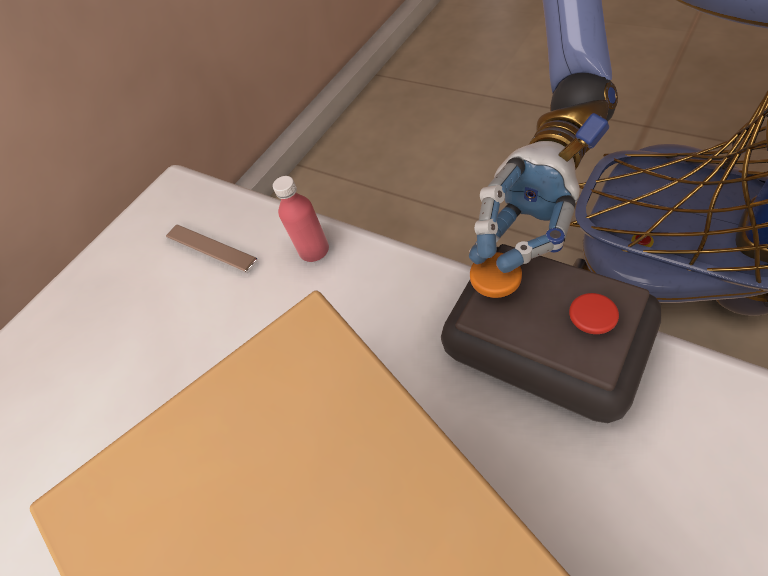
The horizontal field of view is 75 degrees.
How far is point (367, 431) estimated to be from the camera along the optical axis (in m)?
0.31

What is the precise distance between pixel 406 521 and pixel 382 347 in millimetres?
316

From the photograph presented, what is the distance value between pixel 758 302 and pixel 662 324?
21.4cm

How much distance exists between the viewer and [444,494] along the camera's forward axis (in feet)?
0.96

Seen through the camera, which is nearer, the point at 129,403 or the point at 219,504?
the point at 219,504

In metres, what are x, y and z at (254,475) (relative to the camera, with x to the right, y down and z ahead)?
(-0.078, 0.113, 0.302)

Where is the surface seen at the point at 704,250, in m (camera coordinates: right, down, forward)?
(0.690, -0.081, 1.080)

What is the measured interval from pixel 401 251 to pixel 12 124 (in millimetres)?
1067

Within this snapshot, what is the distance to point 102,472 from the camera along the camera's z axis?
1.007 ft

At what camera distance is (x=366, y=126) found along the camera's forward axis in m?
2.02

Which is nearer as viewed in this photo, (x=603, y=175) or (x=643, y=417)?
(x=643, y=417)

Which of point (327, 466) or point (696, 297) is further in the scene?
point (696, 297)

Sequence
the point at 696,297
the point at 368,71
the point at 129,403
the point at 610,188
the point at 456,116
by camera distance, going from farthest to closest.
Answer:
the point at 368,71, the point at 456,116, the point at 610,188, the point at 696,297, the point at 129,403

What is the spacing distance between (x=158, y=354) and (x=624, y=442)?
55.4 cm

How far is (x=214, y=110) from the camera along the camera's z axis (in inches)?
64.46

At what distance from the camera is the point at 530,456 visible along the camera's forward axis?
499mm

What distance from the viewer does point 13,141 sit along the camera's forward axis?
118.0 cm

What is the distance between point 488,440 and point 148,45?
1.41 metres

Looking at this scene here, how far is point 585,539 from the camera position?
17.75 inches

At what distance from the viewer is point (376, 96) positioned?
2.12m

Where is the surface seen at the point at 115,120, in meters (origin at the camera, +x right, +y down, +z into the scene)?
(-0.733, -0.457, 1.370)

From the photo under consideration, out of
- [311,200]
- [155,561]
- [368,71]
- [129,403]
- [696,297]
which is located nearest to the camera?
[155,561]

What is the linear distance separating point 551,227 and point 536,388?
161 mm
